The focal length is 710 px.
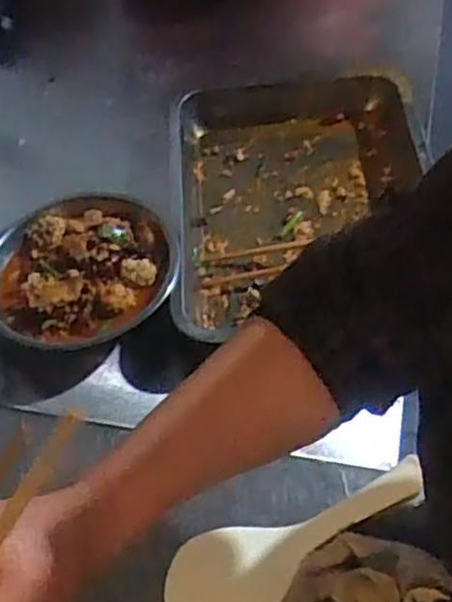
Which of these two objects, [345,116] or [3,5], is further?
[3,5]

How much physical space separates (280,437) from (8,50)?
0.887 meters

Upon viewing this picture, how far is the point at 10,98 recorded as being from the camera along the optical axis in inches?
46.09

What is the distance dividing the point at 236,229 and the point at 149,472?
46.8 cm

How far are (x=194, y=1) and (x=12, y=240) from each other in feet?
1.913

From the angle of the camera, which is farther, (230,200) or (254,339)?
(230,200)

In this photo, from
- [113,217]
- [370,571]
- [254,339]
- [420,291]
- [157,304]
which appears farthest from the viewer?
[113,217]

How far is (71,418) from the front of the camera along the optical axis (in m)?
0.677

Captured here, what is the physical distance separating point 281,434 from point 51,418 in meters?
0.330

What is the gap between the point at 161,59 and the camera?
3.855 ft

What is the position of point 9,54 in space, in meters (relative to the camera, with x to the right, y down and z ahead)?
(-0.327, -0.371, 1.095)

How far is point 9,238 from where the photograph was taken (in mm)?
773

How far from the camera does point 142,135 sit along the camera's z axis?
101.5 cm

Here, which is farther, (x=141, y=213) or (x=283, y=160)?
(x=283, y=160)

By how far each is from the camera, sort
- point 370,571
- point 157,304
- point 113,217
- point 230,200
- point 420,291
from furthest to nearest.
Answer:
point 230,200
point 113,217
point 157,304
point 370,571
point 420,291

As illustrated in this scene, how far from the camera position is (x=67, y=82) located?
1.055 meters

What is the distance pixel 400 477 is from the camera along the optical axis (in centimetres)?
57.5

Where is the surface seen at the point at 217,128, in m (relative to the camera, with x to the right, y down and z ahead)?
(-0.010, -0.219, 0.918)

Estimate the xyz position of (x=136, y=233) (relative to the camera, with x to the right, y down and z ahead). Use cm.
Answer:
(-9.5, -7.1, 76.7)

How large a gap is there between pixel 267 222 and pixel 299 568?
1.348 ft

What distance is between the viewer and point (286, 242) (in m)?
0.792

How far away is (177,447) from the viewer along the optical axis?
15.56 inches

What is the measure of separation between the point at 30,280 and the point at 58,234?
0.064 meters
